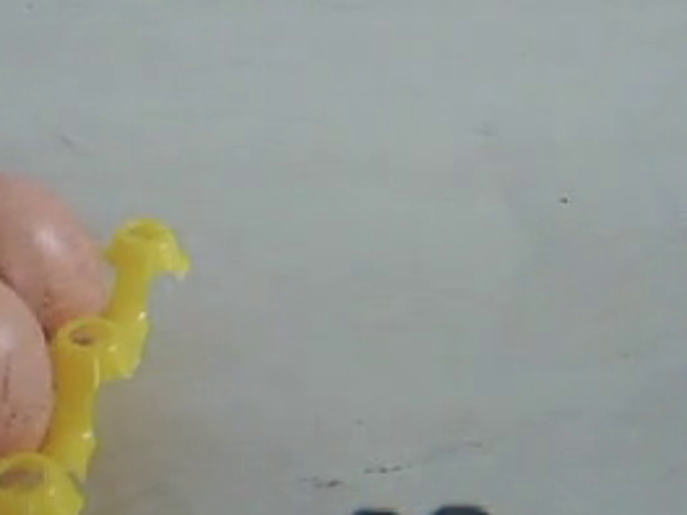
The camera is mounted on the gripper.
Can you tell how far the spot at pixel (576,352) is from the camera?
15.9in.

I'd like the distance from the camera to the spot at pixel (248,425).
14.9in.

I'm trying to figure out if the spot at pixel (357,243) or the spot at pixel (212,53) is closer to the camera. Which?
The spot at pixel (357,243).

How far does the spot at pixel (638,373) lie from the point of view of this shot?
15.6in.

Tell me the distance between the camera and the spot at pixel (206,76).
21.0in.

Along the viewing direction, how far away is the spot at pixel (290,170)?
18.9in.

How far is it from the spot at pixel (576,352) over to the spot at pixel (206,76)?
8.3in.

